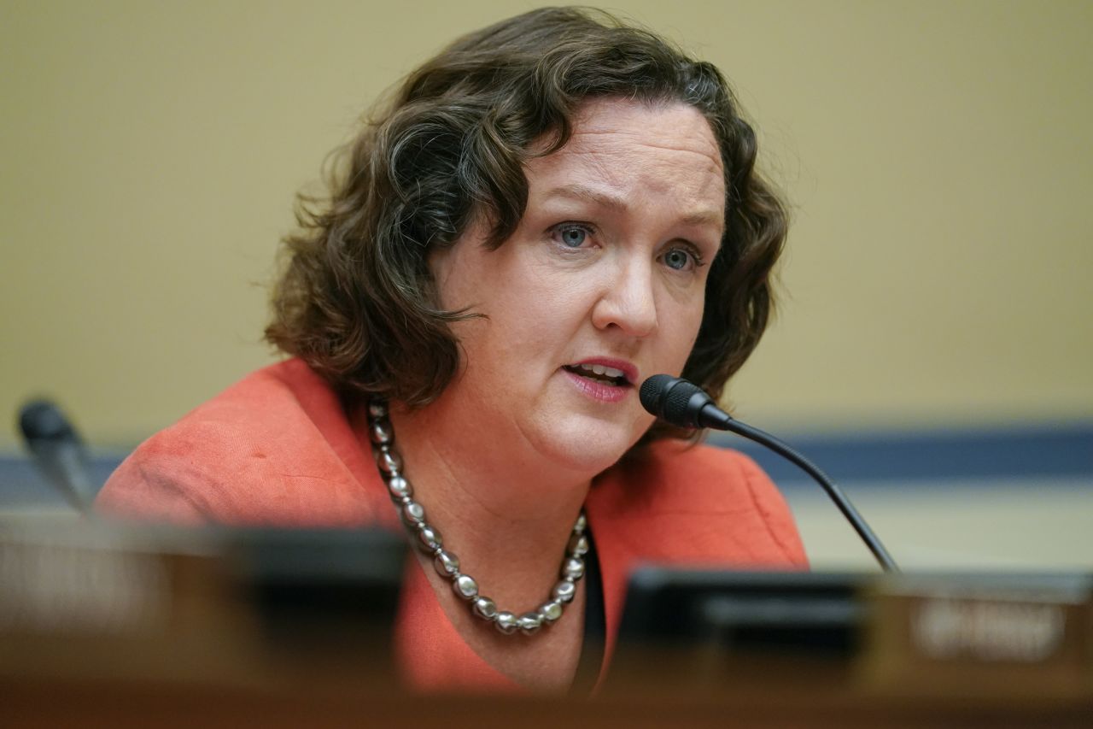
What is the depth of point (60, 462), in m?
2.781
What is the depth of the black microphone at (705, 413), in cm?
274.1
